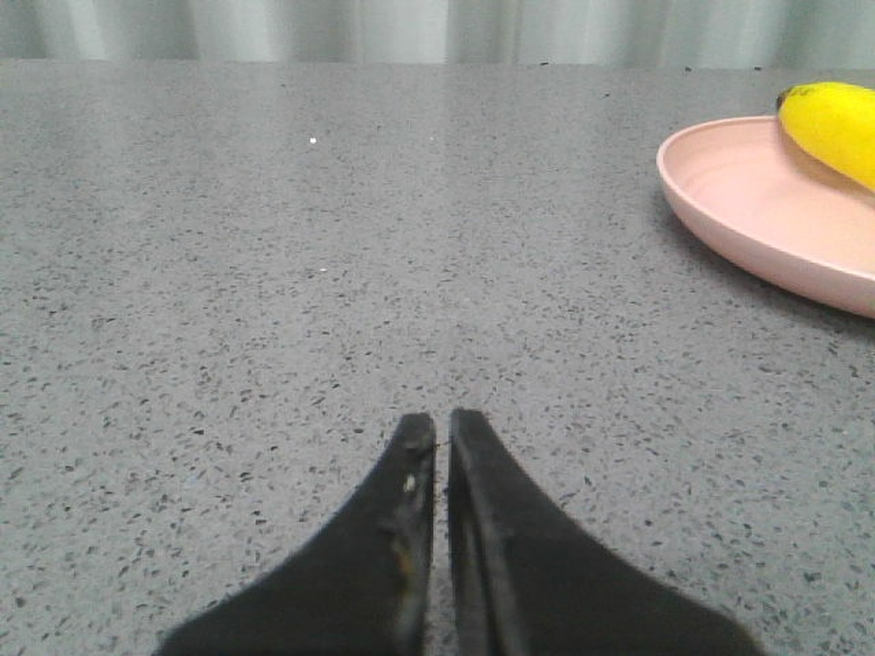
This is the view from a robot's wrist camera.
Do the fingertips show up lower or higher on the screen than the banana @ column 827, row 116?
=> Lower
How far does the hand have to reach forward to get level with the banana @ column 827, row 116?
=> Approx. 249 mm
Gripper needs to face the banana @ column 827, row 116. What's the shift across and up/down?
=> 197 mm right; 39 mm up
